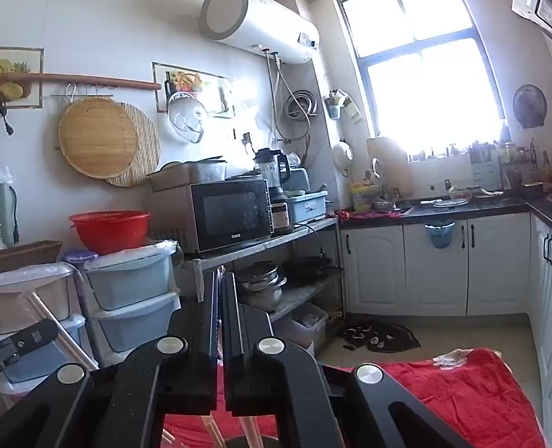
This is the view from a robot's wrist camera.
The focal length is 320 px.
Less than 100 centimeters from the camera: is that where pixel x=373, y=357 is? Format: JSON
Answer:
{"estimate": false}
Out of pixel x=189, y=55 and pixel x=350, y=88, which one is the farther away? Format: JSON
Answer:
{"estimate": "pixel x=350, y=88"}
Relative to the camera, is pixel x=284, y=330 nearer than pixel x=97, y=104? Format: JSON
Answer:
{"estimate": false}
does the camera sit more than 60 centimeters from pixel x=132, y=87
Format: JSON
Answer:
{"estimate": true}
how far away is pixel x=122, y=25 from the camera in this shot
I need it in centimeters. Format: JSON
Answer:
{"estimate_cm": 125}
